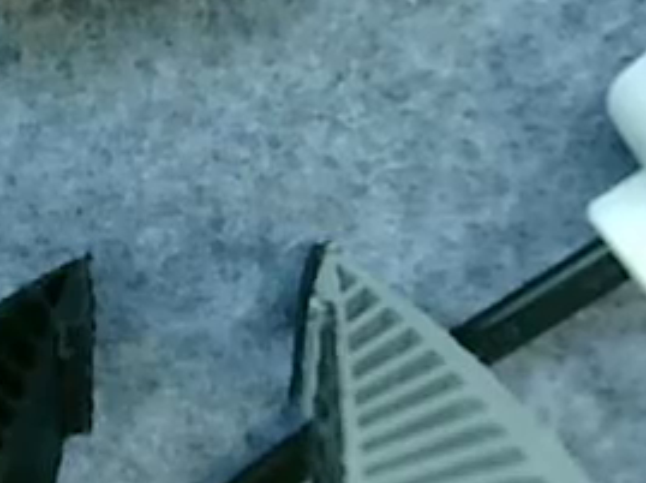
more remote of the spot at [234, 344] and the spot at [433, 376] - the spot at [234, 344]
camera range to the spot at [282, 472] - 15.3 cm
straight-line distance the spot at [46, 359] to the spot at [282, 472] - 4.8 cm
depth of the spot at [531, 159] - 14.4 cm
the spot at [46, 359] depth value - 11.6 cm
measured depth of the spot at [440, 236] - 14.7 cm
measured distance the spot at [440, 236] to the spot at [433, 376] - 4.2 cm
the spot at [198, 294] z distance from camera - 15.0 cm
